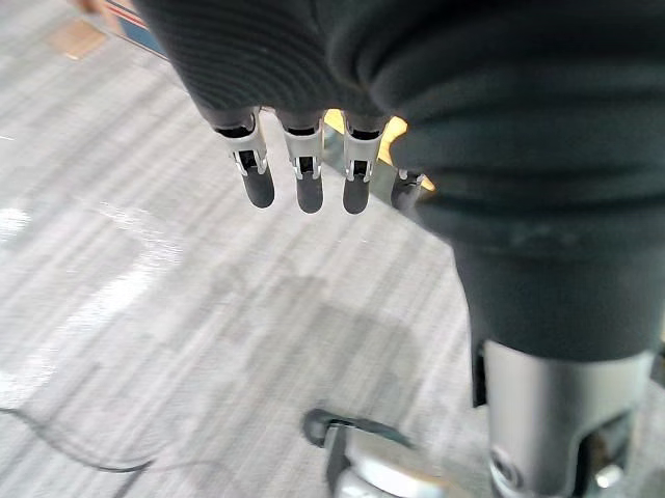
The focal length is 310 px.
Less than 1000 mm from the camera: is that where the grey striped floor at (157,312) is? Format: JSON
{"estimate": true}
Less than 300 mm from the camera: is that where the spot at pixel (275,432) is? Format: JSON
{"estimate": false}
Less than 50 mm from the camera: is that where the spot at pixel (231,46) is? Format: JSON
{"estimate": false}
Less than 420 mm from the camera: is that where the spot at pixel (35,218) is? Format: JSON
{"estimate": false}
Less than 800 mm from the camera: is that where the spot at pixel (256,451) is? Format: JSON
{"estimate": true}
